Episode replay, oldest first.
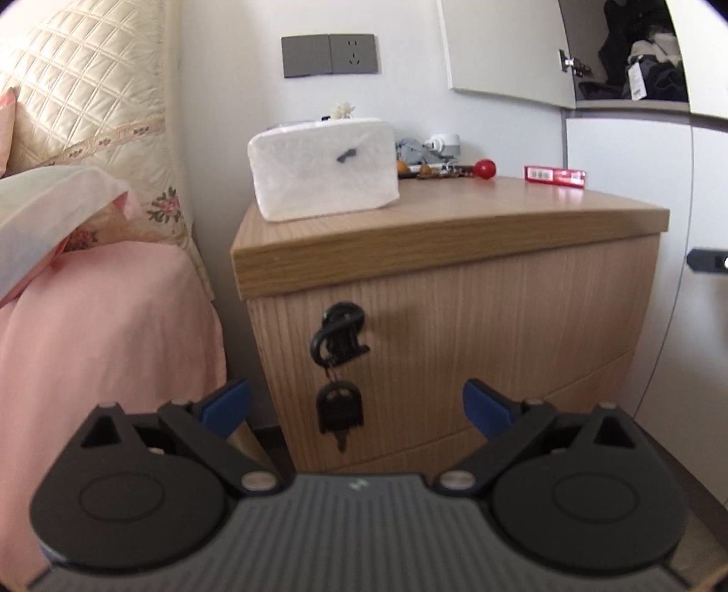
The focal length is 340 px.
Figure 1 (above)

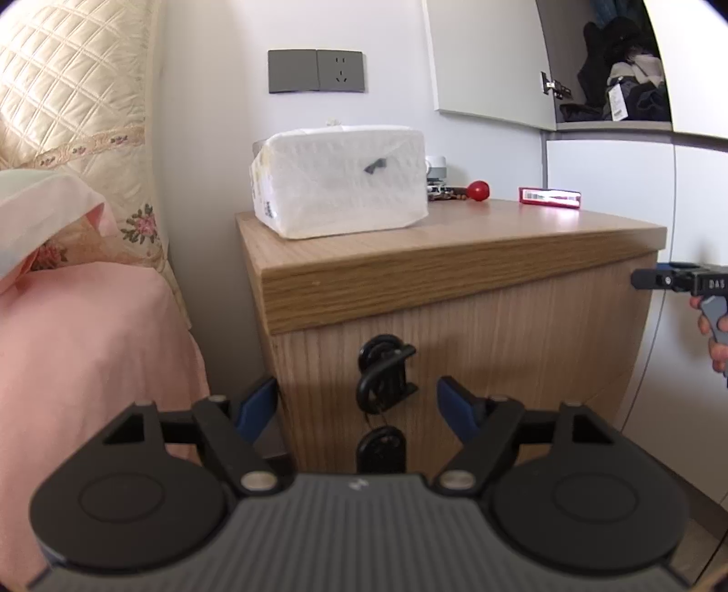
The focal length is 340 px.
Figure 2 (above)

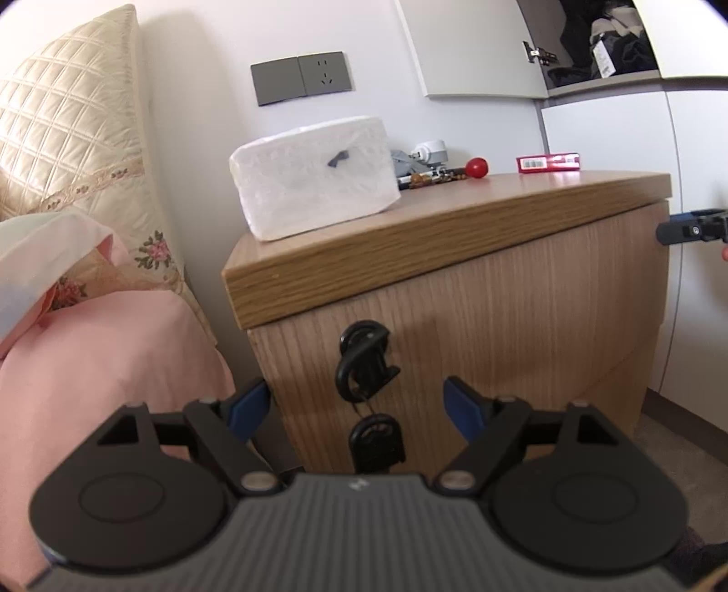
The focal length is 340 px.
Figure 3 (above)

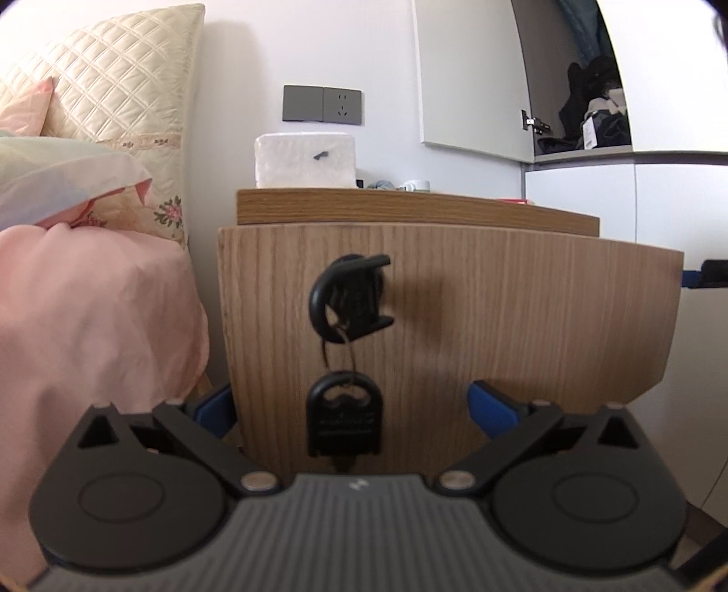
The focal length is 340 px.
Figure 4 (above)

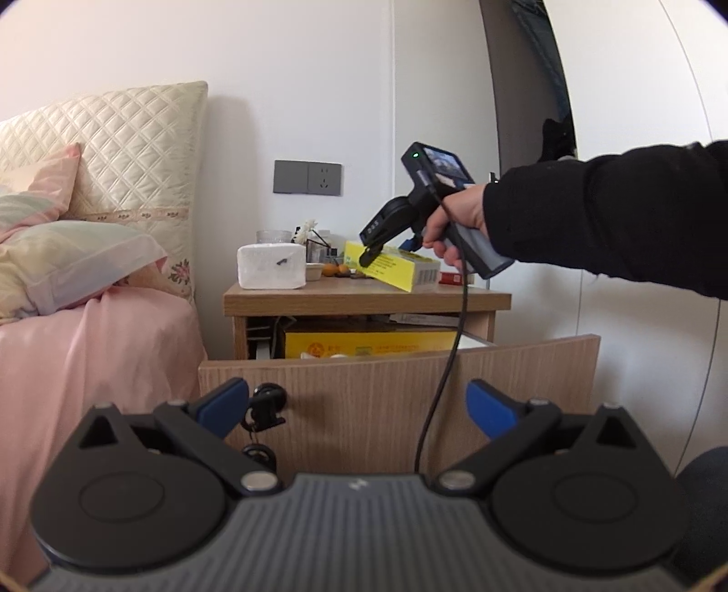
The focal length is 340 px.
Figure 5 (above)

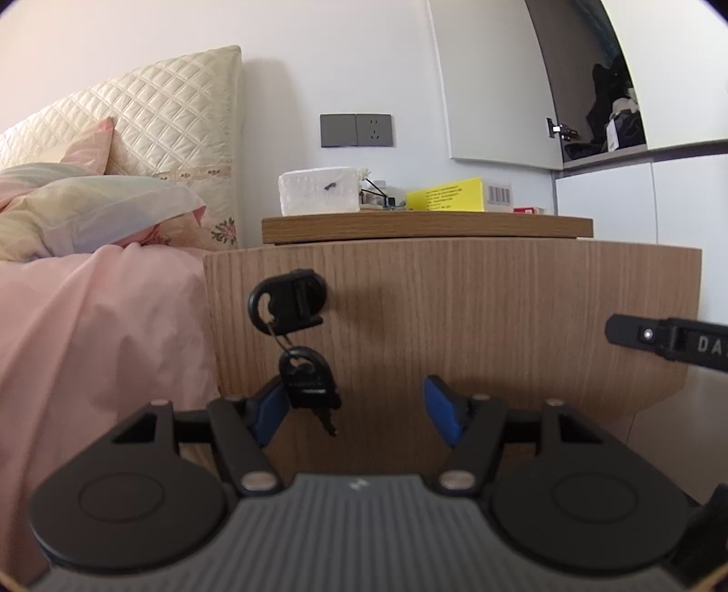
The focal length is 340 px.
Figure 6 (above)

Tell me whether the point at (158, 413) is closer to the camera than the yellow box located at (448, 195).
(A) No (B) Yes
(B)
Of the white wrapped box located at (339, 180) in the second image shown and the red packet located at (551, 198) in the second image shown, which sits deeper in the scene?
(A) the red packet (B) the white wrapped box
(A)
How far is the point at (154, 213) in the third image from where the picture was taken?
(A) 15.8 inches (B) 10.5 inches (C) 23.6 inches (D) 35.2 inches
(A)
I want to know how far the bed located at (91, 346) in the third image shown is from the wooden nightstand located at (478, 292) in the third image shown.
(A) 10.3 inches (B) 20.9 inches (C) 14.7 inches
(A)
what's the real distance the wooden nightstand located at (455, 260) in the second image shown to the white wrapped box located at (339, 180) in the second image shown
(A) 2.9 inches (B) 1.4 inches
(A)
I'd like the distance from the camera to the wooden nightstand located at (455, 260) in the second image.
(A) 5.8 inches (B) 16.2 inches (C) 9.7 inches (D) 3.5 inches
(A)
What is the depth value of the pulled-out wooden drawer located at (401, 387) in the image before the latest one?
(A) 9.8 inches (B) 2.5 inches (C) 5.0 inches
(A)
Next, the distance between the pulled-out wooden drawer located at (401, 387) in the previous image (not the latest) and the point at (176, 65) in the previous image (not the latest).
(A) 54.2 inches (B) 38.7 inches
(B)
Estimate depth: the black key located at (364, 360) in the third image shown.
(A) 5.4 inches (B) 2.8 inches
(A)
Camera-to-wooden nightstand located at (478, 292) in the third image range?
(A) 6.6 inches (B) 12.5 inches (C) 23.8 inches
(A)
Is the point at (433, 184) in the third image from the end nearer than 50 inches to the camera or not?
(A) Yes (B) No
(A)
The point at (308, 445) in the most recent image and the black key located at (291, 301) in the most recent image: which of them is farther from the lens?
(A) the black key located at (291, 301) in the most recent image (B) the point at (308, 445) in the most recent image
(B)
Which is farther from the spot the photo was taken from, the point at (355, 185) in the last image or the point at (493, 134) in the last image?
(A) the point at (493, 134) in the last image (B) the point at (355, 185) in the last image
(A)
